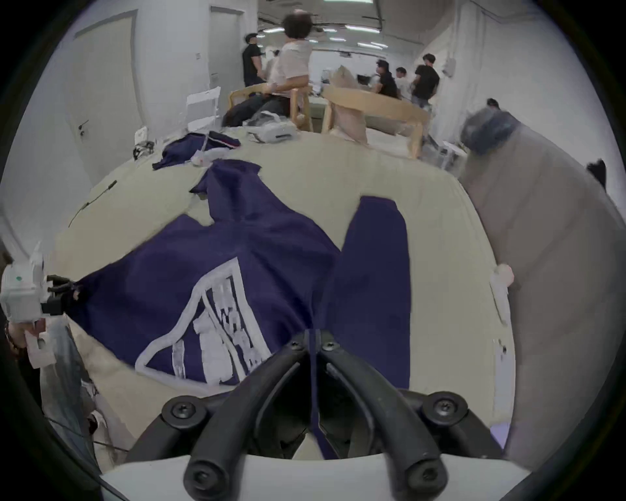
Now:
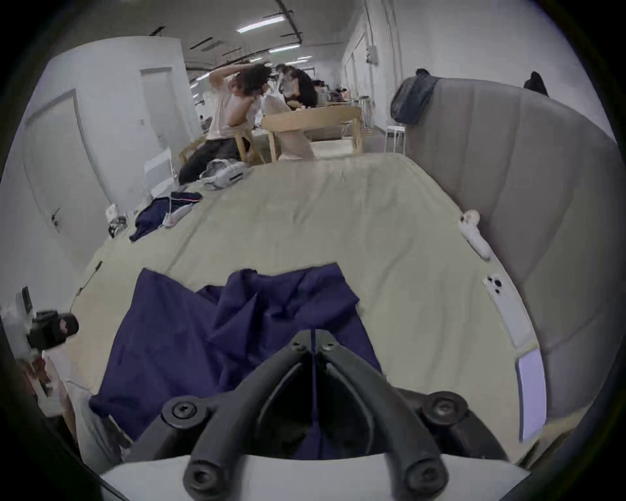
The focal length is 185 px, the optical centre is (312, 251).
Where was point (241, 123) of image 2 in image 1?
[302, 86]
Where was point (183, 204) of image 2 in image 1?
[219, 146]
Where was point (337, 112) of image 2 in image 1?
[404, 109]
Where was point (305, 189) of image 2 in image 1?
[352, 174]
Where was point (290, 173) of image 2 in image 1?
[339, 152]
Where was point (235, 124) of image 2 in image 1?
[296, 85]
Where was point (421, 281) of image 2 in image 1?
[441, 318]
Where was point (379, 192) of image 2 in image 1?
[426, 207]
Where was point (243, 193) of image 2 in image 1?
[286, 155]
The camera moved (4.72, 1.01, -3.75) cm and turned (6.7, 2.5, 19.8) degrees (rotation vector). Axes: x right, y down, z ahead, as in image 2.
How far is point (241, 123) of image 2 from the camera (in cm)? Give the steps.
Same point in image 1: (302, 86)
Lens distortion: too large to triangulate
Depth ≈ 104.7 cm
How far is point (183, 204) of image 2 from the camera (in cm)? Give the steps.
Same point in image 1: (219, 146)
Lens distortion: too large to triangulate
Depth ≈ 64.7 cm
